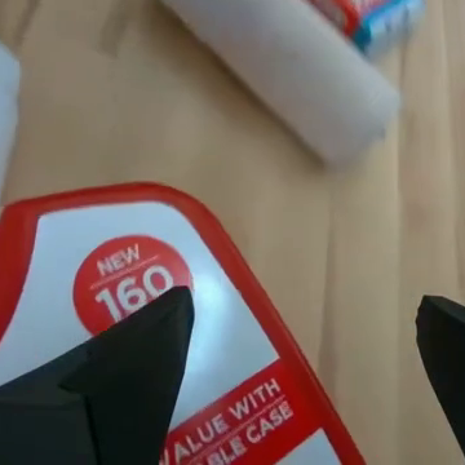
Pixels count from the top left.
> Fingertips to the red-and-white first-aid pouch at (x=60, y=269), what's the distance in millimeters?
63 millimetres
> What's the planar correction from the current tool axis to the printed label at (x=134, y=266) in millimeters?
45 millimetres to the left / 10 millimetres up
> What forward distance along the approach axis separates the fingertips from the printed label at (x=134, y=266) in millimeters?
5 millimetres
